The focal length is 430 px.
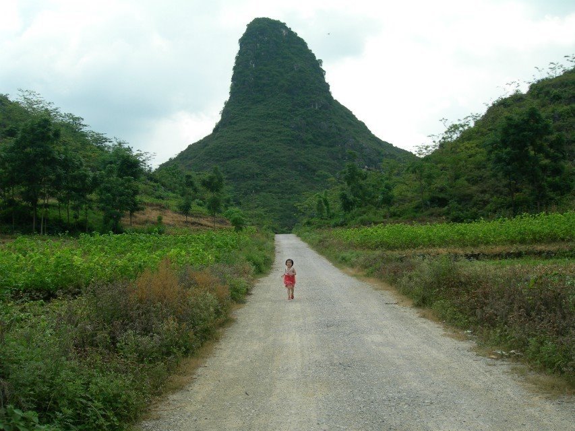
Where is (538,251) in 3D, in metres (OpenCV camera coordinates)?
(10.85, 1.56, 18.48)

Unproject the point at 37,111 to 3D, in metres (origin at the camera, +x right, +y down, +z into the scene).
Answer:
(-41.00, -17.07, 70.00)

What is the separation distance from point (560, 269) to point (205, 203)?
62645 millimetres

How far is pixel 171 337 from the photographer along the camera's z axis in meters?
6.56

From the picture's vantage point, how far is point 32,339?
443cm

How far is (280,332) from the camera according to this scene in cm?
855

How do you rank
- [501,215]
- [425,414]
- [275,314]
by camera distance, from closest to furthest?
[425,414]
[275,314]
[501,215]

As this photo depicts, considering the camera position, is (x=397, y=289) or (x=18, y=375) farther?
(x=397, y=289)

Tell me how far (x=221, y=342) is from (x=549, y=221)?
19239 millimetres

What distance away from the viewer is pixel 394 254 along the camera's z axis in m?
19.5

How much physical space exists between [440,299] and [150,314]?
662cm

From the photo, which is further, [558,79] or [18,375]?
[558,79]

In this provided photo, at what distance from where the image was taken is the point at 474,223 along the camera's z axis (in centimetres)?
2655

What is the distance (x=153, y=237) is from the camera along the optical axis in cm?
2345

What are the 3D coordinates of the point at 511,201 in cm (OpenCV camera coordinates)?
(1887, -122, 3600)

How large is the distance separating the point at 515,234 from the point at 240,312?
15.4m

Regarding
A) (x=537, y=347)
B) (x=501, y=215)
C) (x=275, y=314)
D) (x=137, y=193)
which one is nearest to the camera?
(x=537, y=347)

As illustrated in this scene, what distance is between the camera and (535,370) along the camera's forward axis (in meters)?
5.77

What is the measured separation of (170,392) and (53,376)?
6.01 ft

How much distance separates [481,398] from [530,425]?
2.40 ft

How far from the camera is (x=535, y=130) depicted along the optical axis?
33.1 m

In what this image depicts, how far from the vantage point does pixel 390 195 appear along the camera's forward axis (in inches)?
1865

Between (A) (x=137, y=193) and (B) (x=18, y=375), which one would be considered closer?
(B) (x=18, y=375)
